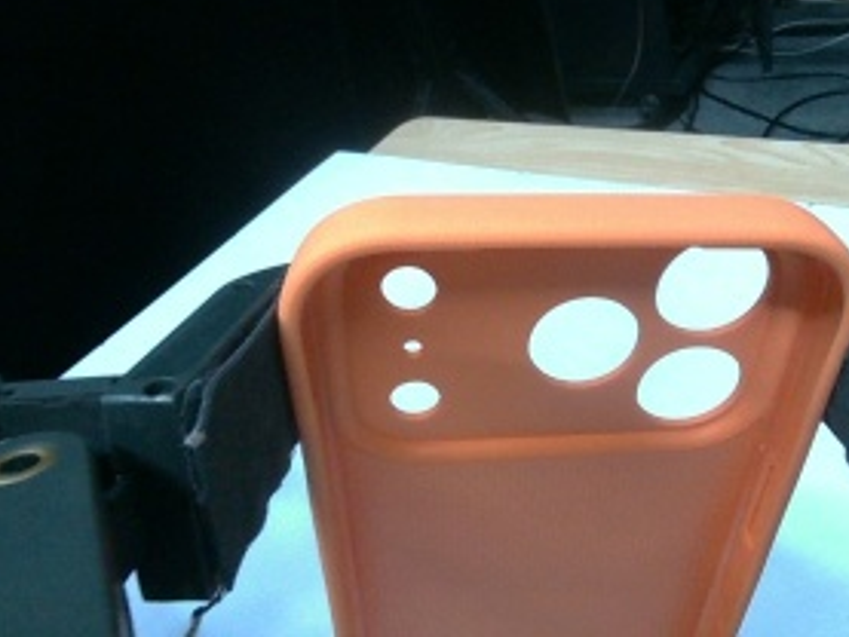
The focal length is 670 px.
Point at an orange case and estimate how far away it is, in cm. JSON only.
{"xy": [534, 509], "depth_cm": 10.2}
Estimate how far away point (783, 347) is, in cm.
9.1
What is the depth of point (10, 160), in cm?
88.8
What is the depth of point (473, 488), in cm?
9.9
